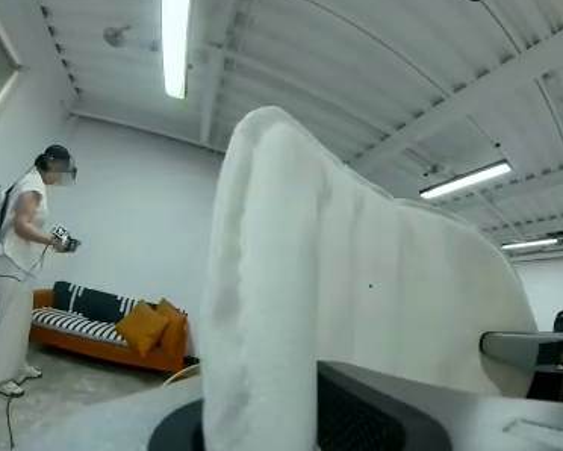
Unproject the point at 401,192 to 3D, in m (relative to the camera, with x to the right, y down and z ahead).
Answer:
(1.926, -0.556, 3.422)

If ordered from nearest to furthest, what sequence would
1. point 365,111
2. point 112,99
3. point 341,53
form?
point 341,53 → point 365,111 → point 112,99

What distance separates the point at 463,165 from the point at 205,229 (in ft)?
10.917

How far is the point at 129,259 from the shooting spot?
235.8cm

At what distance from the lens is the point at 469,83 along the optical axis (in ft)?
4.671

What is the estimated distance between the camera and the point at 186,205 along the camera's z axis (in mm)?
2730

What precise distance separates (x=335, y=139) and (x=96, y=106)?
3.111m

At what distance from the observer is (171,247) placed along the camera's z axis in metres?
2.560

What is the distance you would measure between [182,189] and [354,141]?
216.9 centimetres

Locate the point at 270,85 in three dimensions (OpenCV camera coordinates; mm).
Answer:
(-114, -1348, 2051)

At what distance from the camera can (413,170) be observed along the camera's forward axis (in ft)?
9.169

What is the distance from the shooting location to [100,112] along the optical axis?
242.4 centimetres

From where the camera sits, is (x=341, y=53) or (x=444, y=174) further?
(x=444, y=174)

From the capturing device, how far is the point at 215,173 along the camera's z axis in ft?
9.672

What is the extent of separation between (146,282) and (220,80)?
2285 mm

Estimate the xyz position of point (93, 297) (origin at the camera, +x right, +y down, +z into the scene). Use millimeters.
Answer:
(-2118, 747, 2068)

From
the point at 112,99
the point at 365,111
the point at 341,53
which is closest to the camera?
the point at 341,53

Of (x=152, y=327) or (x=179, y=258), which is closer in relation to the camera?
(x=152, y=327)

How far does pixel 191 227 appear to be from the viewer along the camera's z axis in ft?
8.837

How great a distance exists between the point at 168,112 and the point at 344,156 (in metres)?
2.298

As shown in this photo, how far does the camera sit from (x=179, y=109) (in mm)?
2543

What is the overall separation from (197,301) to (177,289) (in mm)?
272

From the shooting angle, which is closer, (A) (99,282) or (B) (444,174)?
(A) (99,282)
